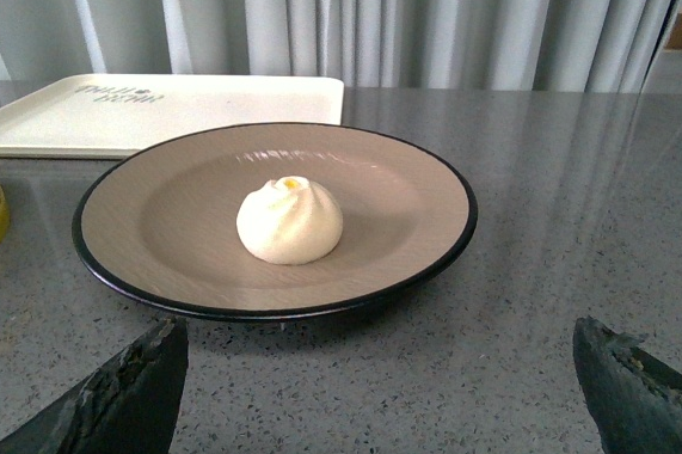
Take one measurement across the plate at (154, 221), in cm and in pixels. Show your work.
Actual size ≈ 21.0 cm
Edges: (73, 222), (475, 222)
Apparent size = 475 - 73 = 402 px
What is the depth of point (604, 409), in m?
0.089
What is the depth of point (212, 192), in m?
0.325
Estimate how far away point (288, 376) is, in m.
0.220
